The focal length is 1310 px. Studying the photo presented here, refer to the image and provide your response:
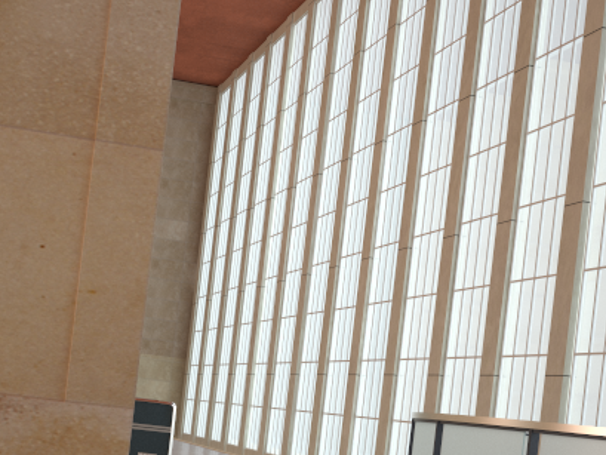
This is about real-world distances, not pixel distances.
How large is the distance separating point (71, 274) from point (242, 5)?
43.8 m

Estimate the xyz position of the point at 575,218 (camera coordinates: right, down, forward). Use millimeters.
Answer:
(5481, -149, 26884)

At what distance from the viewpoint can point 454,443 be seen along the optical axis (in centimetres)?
1531

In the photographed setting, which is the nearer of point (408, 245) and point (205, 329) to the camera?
point (408, 245)

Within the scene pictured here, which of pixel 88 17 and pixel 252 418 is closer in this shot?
pixel 88 17

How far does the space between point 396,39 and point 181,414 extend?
29322mm

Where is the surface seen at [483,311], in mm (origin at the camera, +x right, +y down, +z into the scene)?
(4228, 1988, 30883)

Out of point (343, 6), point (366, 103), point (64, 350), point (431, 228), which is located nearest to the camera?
point (64, 350)

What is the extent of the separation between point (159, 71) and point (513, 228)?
66.1 feet

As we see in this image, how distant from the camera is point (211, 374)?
195ft

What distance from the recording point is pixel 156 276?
2556 inches

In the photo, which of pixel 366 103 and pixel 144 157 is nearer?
pixel 144 157

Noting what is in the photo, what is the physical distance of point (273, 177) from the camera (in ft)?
172

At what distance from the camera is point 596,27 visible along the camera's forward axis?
27.5 meters

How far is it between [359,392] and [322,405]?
11.1 feet

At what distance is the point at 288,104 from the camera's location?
172ft

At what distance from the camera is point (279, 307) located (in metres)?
48.6

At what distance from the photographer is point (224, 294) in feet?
191

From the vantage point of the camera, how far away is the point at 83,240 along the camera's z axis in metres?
10.3

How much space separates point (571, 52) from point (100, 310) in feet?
66.6

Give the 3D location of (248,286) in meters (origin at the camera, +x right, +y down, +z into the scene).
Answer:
(-2.28, 2.47, 54.65)

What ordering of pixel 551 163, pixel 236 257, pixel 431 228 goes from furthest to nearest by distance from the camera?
pixel 236 257 > pixel 431 228 > pixel 551 163

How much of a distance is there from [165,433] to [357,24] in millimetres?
29417
